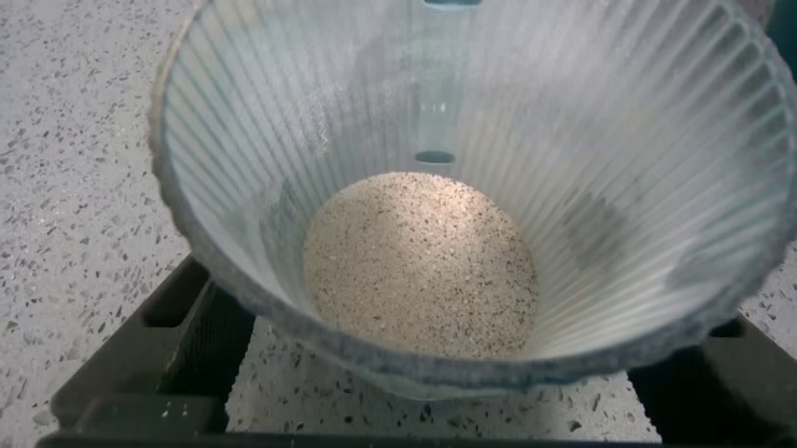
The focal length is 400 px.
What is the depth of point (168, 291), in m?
0.08
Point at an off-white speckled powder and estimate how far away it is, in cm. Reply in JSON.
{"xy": [421, 278], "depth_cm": 14.9}
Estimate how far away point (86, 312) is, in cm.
14.8
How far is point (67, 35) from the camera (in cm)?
22.6
